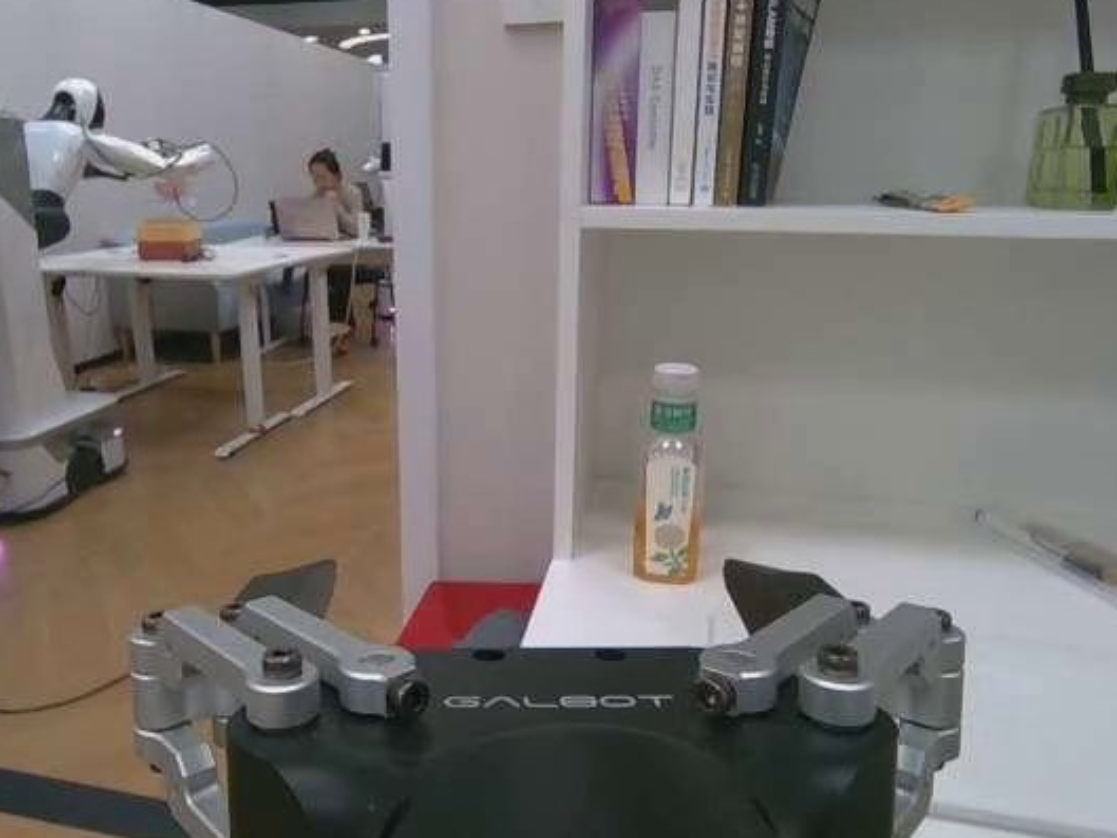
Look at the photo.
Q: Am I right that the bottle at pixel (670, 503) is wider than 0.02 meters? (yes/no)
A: Yes
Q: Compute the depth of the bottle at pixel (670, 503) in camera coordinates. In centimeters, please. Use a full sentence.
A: The range from the camera to the bottle at pixel (670, 503) is 75.9 centimeters.
